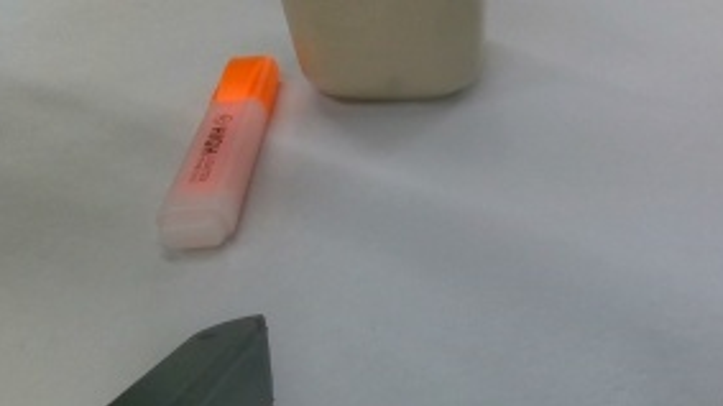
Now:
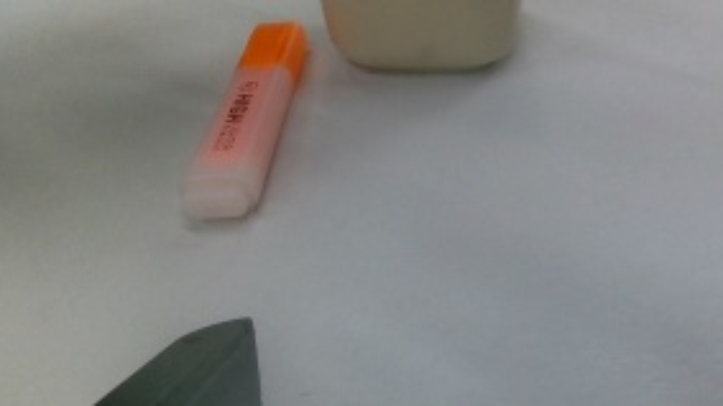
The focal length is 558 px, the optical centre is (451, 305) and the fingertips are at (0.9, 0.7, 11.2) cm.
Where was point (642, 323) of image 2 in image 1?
[625, 328]
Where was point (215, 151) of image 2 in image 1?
[192, 184]
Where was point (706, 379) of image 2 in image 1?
[692, 378]
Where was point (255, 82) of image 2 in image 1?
[229, 115]
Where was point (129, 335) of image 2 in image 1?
[113, 362]
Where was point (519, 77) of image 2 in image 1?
[487, 103]
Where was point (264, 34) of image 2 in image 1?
[237, 68]
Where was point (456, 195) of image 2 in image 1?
[428, 218]
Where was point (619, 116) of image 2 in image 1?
[583, 137]
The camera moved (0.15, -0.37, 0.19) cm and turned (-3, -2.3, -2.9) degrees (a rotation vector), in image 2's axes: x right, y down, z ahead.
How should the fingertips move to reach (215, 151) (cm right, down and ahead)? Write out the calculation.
Same point in image 1: (192, 184)
Lens distortion: small
Without the rotation = (192, 184) rotated by (3, 2.3, 2.9) degrees = (223, 143)
Parallax in x = 223 − 215 = 8 px, too small to triangulate
Estimated depth ≈ 18.6 cm
Right of the camera = (x − centre x) × depth ÷ focal length = (215 − 451) × 18.6 ÷ 558 = -7.9 cm
Down from the camera = (y − centre y) × depth ÷ focal length = (151 − 305) × 18.6 ÷ 558 = -5.1 cm
From the fingertips = (right, down, depth) − fingertips = (-7.9, -5.1, 18.6) − (0.9, 0.7, 11.2) = (-8.8, -5.8, 7.4) cm
Between the fingers? no
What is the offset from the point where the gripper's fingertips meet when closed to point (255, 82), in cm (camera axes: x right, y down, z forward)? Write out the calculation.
Same point in image 1: (229, 115)
Lens distortion: small
Without the rotation = (229, 115) rotated by (3, 2.3, 2.9) degrees = (261, 74)
Parallax in y = 74 − 82 = -8 px, too small to triangulate
Estimated depth ≈ 21.5 cm
Right of the camera = (x − centre x) × depth ÷ focal length = (255 − 451) × 21.5 ÷ 558 = -7.6 cm
Down from the camera = (y − centre y) × depth ÷ focal length = (82 − 305) × 21.5 ÷ 558 = -8.6 cm
From the fingertips = (right, down, depth) − fingertips = (-7.6, -8.6, 21.5) − (0.9, 0.7, 11.2) = (-8.5, -9.3, 10.3) cm
Between the fingers? no
